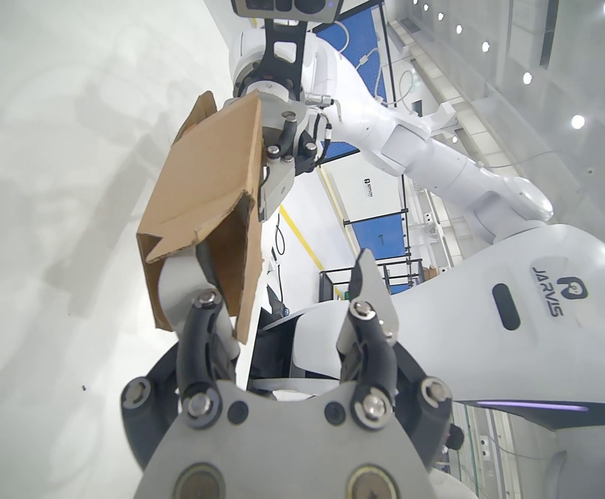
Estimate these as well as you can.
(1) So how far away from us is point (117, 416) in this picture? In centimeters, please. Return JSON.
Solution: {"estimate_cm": 19.5}
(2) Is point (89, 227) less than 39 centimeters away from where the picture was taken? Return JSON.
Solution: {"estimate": true}
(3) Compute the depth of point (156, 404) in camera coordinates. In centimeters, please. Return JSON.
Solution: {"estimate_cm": 6.6}
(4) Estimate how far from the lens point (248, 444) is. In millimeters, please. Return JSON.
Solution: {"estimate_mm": 51}
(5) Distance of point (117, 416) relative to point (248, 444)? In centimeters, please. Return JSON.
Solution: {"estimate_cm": 23.3}
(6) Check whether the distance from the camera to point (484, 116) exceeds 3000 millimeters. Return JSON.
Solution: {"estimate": true}
